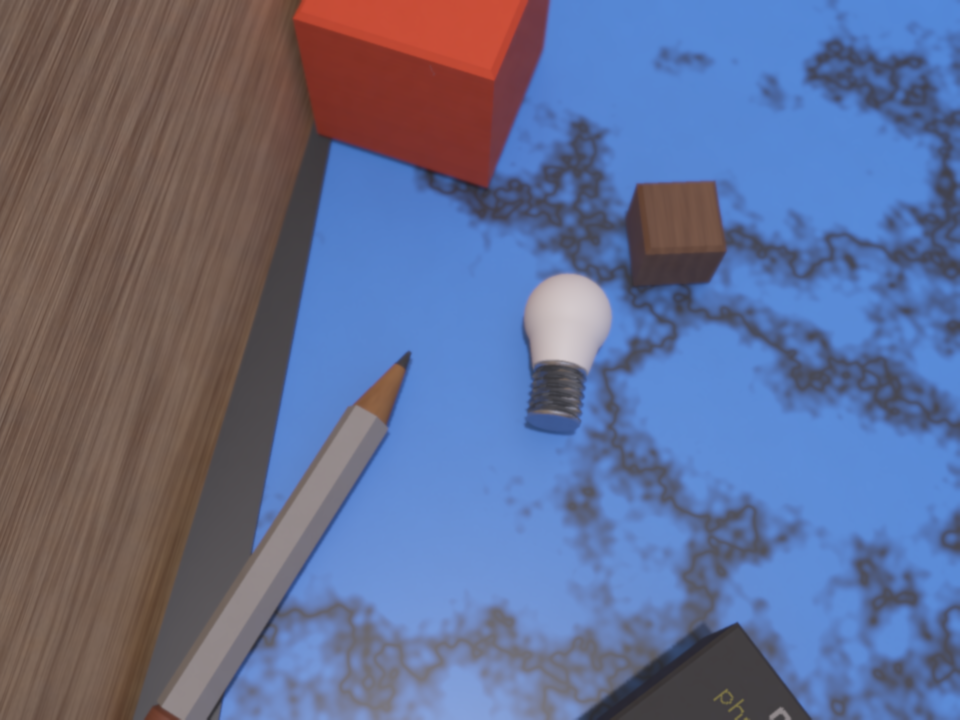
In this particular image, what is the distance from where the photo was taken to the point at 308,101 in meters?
0.240

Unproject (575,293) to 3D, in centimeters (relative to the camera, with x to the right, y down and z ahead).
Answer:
(2.0, -1.4, 21.4)

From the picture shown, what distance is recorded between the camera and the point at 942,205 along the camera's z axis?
246 mm

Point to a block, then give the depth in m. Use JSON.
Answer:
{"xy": [675, 232], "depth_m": 0.221}

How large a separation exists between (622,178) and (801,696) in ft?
0.405

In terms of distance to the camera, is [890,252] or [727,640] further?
[890,252]

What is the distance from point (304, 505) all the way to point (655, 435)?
7.7 centimetres

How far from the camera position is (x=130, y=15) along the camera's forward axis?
13.9 cm

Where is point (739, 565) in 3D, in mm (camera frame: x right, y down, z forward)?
(55, 43, 213)

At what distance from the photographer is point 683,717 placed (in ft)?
0.573

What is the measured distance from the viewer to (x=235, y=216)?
20.2 cm

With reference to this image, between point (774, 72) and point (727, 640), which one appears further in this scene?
point (774, 72)

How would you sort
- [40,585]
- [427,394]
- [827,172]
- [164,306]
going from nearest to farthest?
[40,585] < [164,306] < [427,394] < [827,172]

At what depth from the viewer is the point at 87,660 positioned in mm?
168

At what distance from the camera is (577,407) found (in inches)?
8.34

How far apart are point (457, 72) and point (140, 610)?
0.122m

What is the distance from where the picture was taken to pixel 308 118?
0.243 m

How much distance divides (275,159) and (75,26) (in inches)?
3.84
